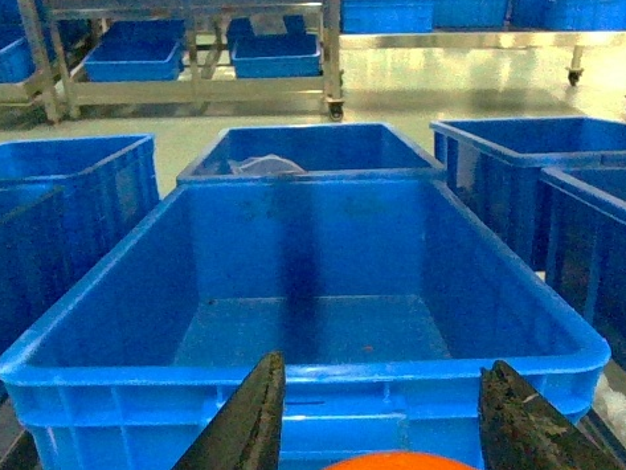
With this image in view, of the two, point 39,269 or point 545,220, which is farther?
point 545,220

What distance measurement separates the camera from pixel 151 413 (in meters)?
0.28

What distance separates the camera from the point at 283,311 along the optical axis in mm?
678

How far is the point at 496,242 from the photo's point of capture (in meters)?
0.45

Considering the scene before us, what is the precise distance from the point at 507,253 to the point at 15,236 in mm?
510

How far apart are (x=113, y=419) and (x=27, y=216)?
0.42 metres

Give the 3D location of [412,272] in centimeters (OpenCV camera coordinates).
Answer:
(13.2, 4.9, 70.2)

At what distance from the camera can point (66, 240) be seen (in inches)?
28.01

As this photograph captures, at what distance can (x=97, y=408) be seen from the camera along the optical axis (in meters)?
0.28

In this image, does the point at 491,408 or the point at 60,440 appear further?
the point at 60,440

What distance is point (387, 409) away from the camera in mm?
267

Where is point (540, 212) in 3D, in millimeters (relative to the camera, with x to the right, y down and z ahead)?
(311, -31, 722)

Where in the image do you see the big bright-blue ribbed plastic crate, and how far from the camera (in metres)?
[309,374], 0.268 metres

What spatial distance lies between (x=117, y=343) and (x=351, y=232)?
0.35 meters

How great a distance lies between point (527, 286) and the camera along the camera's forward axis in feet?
1.21

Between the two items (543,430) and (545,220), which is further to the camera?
(545,220)

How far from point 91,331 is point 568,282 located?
561 millimetres

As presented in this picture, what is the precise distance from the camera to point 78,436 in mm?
283
